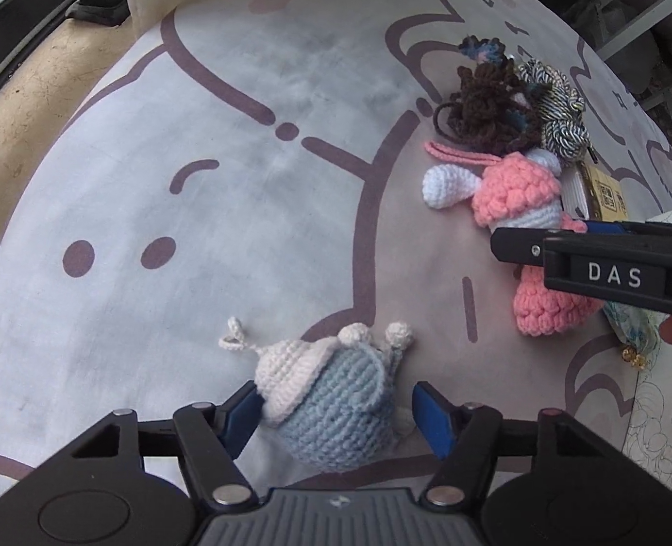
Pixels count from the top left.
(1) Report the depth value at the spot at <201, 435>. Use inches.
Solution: 3.1 in
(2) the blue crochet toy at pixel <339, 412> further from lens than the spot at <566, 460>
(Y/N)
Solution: Y
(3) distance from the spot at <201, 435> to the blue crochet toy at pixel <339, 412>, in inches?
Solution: 2.1 in
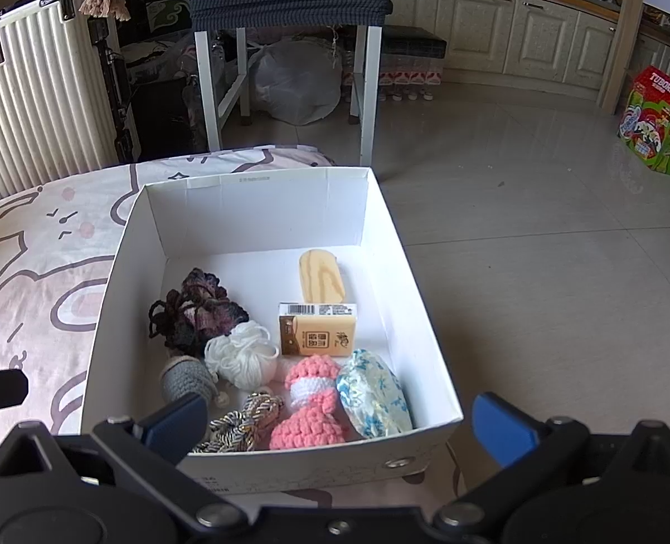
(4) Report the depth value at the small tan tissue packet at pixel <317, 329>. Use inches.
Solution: 15.3 in
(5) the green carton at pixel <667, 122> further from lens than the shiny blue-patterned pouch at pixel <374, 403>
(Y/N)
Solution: Y
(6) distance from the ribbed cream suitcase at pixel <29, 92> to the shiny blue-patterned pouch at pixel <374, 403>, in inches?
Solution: 30.5 in
